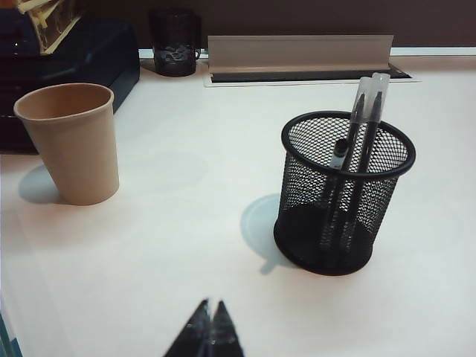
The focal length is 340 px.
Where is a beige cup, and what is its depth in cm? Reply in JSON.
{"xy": [71, 141], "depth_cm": 27.1}
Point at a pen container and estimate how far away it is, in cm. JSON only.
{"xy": [343, 195], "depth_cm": 21.7}
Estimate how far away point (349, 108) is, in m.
0.52
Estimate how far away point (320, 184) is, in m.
0.22
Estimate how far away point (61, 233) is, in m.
0.29
